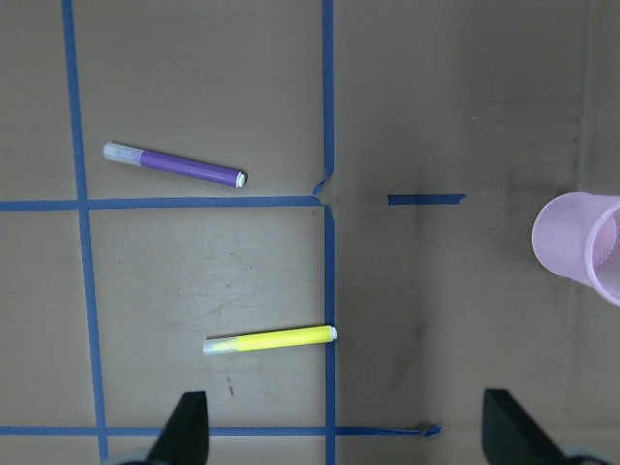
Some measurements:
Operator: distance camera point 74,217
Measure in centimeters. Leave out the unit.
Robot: 44.0
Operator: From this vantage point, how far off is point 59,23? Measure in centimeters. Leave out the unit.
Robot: 41.6
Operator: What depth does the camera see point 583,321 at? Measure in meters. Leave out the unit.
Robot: 0.443
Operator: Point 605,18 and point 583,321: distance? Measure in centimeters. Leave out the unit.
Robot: 28.5
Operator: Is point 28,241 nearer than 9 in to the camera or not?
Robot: No.
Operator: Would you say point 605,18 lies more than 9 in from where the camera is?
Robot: Yes.
